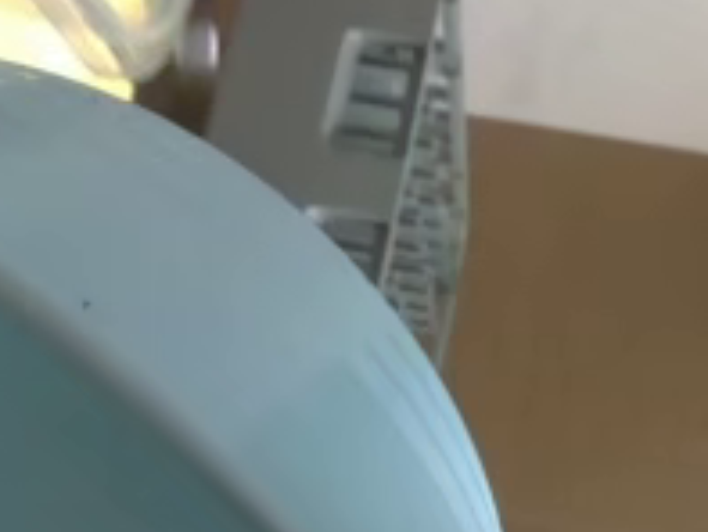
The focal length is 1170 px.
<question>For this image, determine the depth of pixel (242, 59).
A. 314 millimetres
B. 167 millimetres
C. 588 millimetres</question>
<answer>C</answer>
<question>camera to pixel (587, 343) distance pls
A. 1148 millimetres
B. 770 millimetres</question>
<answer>A</answer>
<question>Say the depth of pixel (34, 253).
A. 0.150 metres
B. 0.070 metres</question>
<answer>B</answer>
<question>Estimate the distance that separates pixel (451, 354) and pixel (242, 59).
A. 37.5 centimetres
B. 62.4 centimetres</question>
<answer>B</answer>
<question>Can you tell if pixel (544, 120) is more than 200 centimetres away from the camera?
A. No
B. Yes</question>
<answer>A</answer>
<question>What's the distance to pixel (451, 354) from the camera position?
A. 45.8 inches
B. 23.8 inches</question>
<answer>A</answer>
